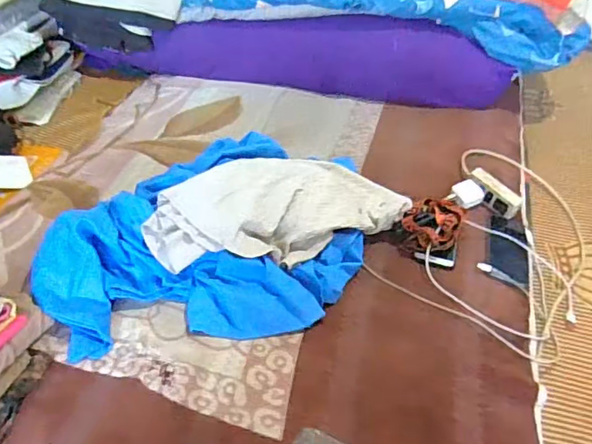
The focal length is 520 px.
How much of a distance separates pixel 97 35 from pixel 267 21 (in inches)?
20.91

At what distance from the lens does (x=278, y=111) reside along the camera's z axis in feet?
4.68

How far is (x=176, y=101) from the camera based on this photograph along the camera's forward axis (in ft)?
4.72

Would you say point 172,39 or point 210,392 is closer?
point 210,392

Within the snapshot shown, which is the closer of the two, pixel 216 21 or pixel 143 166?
pixel 143 166

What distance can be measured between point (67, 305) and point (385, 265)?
559 millimetres

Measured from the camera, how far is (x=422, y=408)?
2.514 ft

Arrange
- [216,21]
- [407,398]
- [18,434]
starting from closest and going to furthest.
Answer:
[18,434] < [407,398] < [216,21]

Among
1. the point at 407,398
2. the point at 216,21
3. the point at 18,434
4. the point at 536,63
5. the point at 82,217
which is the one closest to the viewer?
the point at 18,434

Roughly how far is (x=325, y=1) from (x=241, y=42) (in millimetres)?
296

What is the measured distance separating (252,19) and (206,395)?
3.496 feet

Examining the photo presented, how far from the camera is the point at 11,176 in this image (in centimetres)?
116.7

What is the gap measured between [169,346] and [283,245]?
0.832 feet

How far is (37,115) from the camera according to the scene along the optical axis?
4.492 ft

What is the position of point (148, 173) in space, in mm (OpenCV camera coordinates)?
(-340, -111, 1162)

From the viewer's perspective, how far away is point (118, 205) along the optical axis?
3.008 ft

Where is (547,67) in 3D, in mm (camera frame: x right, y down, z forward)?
(619, -385, 1320)

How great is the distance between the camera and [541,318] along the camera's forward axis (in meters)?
0.94

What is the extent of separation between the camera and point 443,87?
152.1cm

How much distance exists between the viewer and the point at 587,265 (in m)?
1.05

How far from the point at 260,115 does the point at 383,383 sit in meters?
0.79

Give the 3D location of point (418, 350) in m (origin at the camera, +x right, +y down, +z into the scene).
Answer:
(0.189, 0.200, 0.828)

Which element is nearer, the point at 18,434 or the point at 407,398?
the point at 18,434
